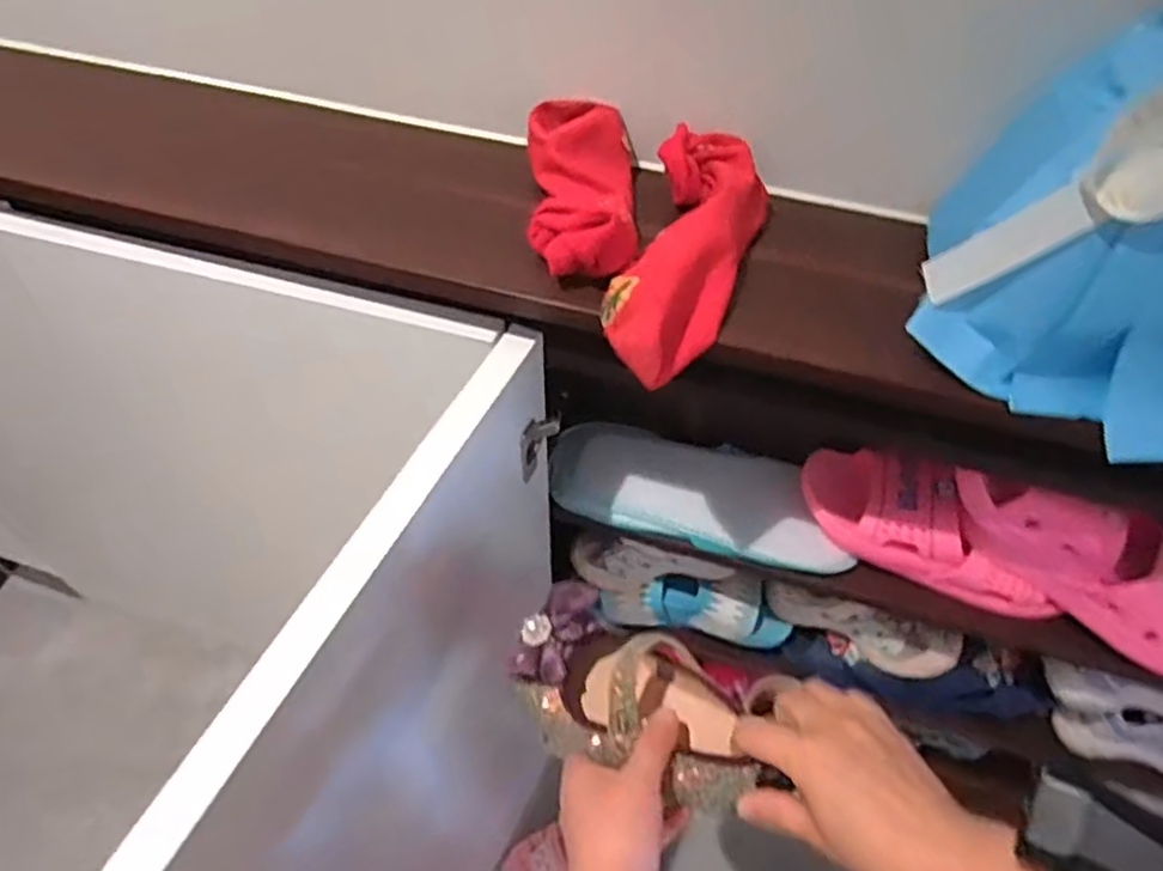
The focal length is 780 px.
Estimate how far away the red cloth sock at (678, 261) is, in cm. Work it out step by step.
Endpoints: (734, 135), (641, 383)
True size ≈ 16.6 cm
Size in the image = √((734 − 641)² + (383 − 135)²) = 265 px
Distance from the camera = focal length × true size / size in the image = 780 × 16.6 / 265 = 48.9 cm
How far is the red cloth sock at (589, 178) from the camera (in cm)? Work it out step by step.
Endpoints: (585, 100), (584, 277)
True size ≈ 11.6 cm
Size in the image = √((585 − 584)² + (277 − 100)²) = 177 px
Distance from the camera = focal length × true size / size in the image = 780 × 11.6 / 177 = 51.1 cm
